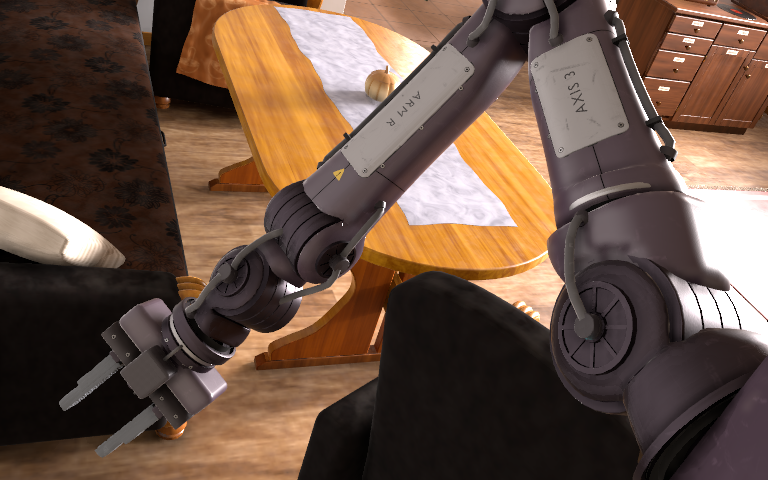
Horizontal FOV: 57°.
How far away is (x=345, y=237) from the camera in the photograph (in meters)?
0.608

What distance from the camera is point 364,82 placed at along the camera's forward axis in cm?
231.9

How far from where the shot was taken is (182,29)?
292.5 centimetres

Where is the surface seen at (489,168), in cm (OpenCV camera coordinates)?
(30.6, -20.7, 205.1)

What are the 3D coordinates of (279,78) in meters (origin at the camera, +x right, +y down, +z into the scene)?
(-0.322, -0.497, 2.178)

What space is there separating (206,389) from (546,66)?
0.402m

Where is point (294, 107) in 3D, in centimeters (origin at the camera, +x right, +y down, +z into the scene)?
(-25.9, -38.3, 204.5)

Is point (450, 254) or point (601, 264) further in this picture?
point (450, 254)

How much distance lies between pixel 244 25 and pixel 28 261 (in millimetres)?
1220

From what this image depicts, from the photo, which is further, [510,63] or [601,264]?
[510,63]

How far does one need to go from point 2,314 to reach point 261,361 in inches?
32.13

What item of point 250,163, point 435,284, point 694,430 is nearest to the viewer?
point 694,430

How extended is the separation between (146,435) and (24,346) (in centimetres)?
47.6

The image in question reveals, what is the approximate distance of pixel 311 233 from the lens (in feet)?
1.953

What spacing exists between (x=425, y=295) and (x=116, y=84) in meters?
1.733

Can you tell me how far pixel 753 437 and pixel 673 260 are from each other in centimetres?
12.0

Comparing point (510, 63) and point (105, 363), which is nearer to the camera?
point (510, 63)

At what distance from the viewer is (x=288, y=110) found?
2.020m

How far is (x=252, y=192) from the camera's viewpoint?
280.3 centimetres

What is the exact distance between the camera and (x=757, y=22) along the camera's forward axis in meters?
4.249

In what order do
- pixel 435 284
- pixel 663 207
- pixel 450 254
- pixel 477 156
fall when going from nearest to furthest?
pixel 663 207 → pixel 435 284 → pixel 450 254 → pixel 477 156

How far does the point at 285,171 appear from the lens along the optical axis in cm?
175.1

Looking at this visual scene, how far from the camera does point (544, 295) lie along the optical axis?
2.748 m
